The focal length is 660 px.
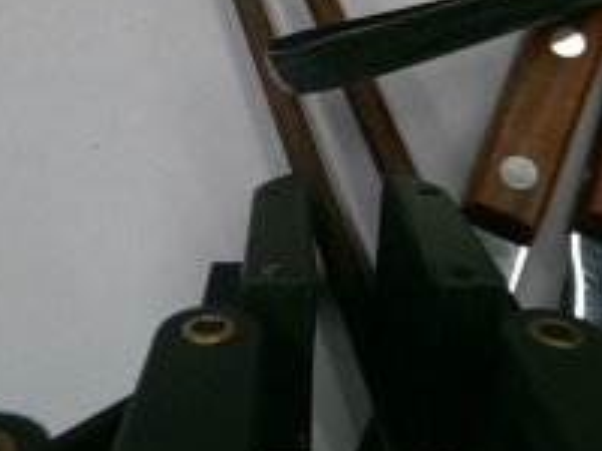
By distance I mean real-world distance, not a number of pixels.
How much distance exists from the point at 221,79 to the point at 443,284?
71mm

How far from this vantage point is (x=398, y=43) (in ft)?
0.29

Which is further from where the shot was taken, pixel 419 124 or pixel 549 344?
pixel 419 124

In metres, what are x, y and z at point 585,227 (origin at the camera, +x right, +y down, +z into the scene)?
(0.047, 0.000, 0.111)

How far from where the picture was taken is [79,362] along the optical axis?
4.20 inches

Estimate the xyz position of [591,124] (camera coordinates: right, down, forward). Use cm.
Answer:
(5.3, -1.9, 12.0)

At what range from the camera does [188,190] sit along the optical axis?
0.12m

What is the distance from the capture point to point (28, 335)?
108 millimetres

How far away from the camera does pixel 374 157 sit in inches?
4.34

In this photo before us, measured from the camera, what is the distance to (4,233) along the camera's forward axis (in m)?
0.11

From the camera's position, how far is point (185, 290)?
0.11 m

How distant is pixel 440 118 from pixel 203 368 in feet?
0.25

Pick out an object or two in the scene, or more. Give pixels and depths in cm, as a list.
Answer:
- chopsticks (254, 19): 12.5 cm

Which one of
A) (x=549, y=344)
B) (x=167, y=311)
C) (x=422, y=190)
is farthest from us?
(x=167, y=311)

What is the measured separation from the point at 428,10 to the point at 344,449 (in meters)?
0.06

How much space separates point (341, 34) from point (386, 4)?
5.5cm

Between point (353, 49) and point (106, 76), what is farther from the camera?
point (106, 76)

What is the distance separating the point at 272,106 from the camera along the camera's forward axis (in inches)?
4.72
